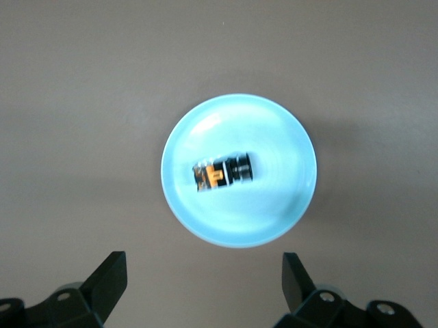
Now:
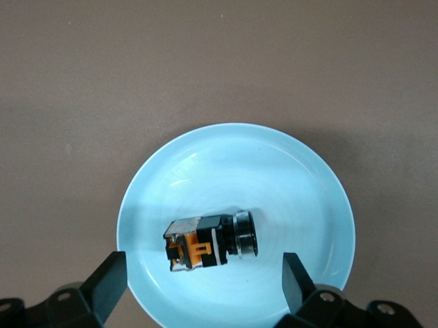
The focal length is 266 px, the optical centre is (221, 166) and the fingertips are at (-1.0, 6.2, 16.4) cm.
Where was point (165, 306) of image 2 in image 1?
[193, 218]
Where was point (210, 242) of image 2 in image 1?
[222, 170]
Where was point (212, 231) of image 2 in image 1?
[223, 163]
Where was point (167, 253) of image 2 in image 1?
[195, 179]
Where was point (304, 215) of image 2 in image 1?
[284, 155]
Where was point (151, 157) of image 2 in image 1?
[181, 120]
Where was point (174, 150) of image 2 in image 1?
[196, 115]
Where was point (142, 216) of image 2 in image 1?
[176, 162]
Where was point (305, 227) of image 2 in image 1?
[285, 163]
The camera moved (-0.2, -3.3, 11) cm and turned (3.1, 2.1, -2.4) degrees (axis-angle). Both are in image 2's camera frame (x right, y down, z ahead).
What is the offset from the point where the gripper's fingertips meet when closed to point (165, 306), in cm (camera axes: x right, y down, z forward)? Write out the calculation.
In image 1: (193, 218)
Lens distortion: small
Without the rotation = (193, 218) rotated by (-3.1, -2.1, 2.4) degrees = (180, 232)
Parallax in y = 232 - 306 = -74 px
Pixels from centre = 232 - 166 = 66 px
Depth = (focal length * move down - pixels from centre * move ahead) / parallax = (266 * (-3.3) - 66 * 11) / (-74) = (-877.8 - 726) / (-74) = -1603.8 / (-74) = 21.7 cm
Right of the camera = (x - centre x) * depth / focal length = (165 - 221) * 21.7 / 266 = -4.6 cm
Down from the camera = (y - centre y) * depth / focal length = (306 - 166) * 21.7 / 266 = 11.4 cm
From the fingertips = (right, down, depth) - fingertips = (-4.6, 11.4, 21.7) - (-1.0, 6.2, 16.4) = (-3.6, 5.2, 5.3) cm
Between the fingers? no
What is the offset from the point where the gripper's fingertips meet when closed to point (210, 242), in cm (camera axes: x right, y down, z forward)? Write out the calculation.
In image 1: (222, 170)
Lens distortion: small
Without the rotation = (222, 170) rotated by (-3.1, -2.1, 2.4) degrees = (212, 184)
Parallax in y = 184 - 242 = -58 px
Pixels from centre = 184 - 166 = 18 px
Depth = (focal length * move down - pixels from centre * move ahead) / parallax = (266 * (-3.3) - 18 * 11) / (-58) = (-877.8 - 198) / (-58) = -1075.8 / (-58) = 18.5 cm
Right of the camera = (x - centre x) * depth / focal length = (210 - 221) * 18.5 / 266 = -0.8 cm
Down from the camera = (y - centre y) * depth / focal length = (242 - 166) * 18.5 / 266 = 5.3 cm
From the fingertips = (right, down, depth) - fingertips = (-0.8, 5.3, 18.5) - (-1.0, 6.2, 16.4) = (0.2, -0.9, 2.1) cm
Between the fingers? no
